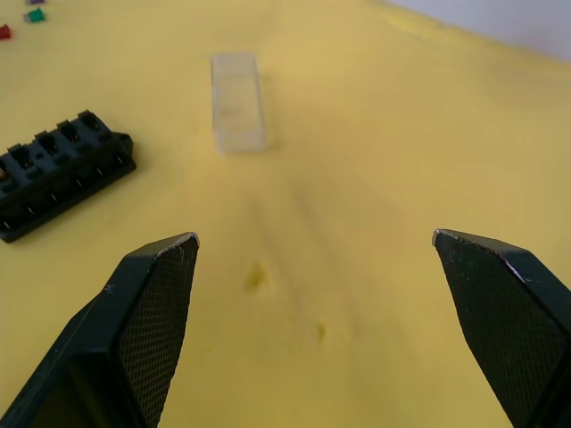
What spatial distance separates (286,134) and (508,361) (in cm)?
21.3

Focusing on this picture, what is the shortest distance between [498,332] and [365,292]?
0.389 ft

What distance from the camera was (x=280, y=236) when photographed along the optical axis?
0.212m

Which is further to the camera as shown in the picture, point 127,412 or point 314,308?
point 314,308

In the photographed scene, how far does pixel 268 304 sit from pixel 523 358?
0.135m

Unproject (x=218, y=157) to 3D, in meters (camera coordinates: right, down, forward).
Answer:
(-0.048, -0.037, 0.244)

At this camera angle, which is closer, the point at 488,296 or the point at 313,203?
the point at 488,296

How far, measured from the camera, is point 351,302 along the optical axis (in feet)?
0.617

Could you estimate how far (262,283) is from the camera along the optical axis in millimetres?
194

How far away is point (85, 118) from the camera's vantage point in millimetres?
231

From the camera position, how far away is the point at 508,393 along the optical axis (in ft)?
0.229

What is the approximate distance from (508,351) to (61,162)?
0.787 feet

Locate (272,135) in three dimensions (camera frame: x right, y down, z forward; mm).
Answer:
(-10, -55, 257)

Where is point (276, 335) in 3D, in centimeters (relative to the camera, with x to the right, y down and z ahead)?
(-0.5, 6.4, 17.7)

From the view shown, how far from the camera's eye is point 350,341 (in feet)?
0.575

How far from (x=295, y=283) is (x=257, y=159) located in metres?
0.095

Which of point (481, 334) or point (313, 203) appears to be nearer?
point (481, 334)

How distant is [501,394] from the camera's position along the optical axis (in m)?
0.072

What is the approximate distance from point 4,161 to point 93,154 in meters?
0.049

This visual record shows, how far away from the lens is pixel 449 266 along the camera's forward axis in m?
0.095

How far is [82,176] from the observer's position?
219 mm
